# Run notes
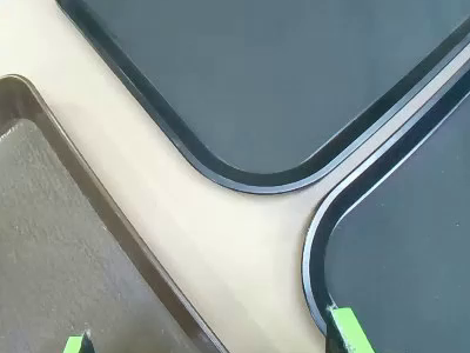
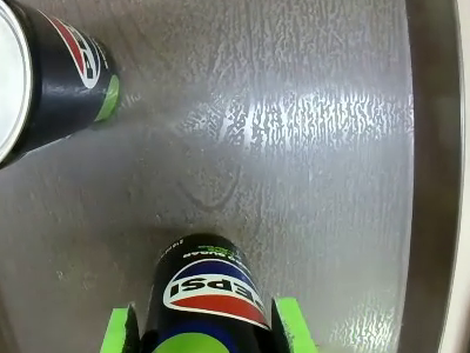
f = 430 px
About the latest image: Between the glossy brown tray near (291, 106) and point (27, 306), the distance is 0.187 m.
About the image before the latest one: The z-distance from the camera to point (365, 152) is 0.248 m.
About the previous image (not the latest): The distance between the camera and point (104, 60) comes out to 0.265 m.
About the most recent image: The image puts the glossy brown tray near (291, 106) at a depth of 0.214 m.
